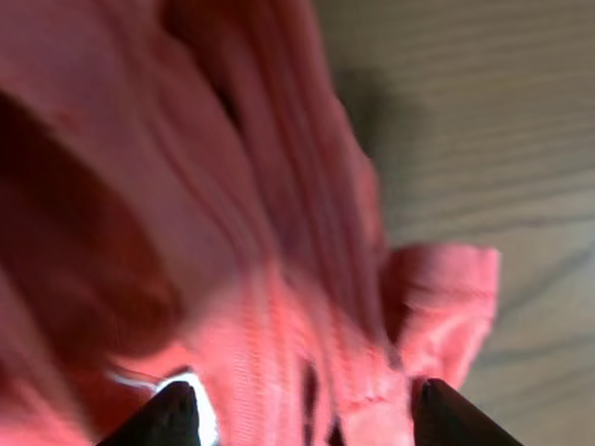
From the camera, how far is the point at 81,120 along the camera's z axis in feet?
0.36

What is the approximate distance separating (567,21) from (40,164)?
18.4cm

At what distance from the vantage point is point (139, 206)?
106 millimetres

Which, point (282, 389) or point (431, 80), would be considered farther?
point (431, 80)

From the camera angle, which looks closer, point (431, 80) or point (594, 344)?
point (431, 80)

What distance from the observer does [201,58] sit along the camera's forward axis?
4.62 inches

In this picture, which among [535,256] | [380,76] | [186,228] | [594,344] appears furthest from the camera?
[594,344]

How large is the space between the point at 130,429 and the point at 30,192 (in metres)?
0.08

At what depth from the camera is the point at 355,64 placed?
0.16m

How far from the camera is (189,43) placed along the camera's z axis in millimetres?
119

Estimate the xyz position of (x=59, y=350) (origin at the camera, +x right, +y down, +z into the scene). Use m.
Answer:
(-0.055, 0.029, 0.110)

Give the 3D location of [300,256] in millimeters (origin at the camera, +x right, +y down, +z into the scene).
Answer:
(1, 8, 109)

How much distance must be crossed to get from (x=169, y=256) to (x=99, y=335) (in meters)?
0.03

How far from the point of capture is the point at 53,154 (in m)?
0.12

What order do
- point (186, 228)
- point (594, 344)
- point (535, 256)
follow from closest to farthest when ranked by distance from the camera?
1. point (186, 228)
2. point (535, 256)
3. point (594, 344)

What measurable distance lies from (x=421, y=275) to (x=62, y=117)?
93 mm

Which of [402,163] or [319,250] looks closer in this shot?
[319,250]

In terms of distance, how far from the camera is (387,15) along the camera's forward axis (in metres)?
0.16

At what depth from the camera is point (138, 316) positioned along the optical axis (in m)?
0.11

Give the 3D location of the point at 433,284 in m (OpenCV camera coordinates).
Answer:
(0.034, 0.015, 0.119)

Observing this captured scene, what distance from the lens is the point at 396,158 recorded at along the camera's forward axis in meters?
0.17

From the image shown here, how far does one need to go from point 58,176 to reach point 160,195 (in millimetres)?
32

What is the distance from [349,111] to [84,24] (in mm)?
85
